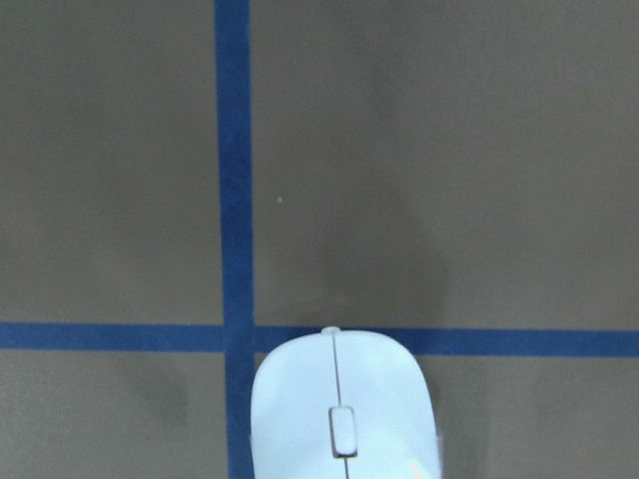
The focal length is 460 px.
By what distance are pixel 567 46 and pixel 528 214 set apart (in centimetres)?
4.9

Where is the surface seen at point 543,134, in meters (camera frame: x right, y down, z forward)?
(0.067, -0.032, 0.139)

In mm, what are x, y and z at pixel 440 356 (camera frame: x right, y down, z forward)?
(41, 39, 156)

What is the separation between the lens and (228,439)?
6.42 inches

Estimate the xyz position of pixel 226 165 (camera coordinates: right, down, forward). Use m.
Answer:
(-0.028, -0.023, 0.141)

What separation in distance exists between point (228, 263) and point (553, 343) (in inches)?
4.36

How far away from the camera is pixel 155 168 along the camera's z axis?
0.141 metres

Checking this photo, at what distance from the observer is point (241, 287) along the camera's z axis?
0.150 m

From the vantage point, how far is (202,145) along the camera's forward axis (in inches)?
5.49

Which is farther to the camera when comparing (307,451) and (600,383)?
(600,383)

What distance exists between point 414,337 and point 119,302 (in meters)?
0.098

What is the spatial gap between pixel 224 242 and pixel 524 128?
0.098 m

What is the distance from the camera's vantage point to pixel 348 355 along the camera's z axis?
0.458 ft

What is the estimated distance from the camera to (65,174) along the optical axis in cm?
14.1

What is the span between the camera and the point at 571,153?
14.0 cm

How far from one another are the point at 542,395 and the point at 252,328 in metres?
0.102

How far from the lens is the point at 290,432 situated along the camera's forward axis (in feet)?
0.449

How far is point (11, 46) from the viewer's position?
5.22 inches

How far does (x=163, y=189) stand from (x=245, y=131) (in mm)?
31

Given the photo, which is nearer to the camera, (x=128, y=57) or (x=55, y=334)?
(x=128, y=57)
